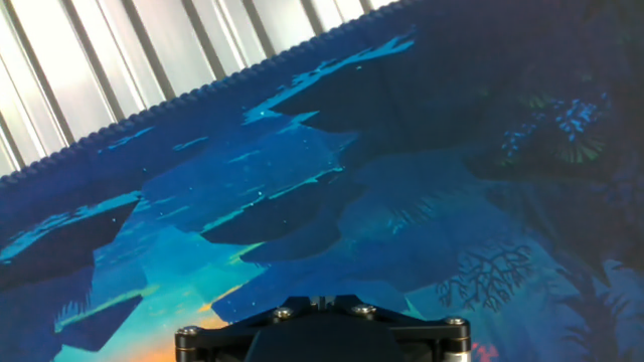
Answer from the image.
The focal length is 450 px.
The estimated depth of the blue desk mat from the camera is 342 mm.
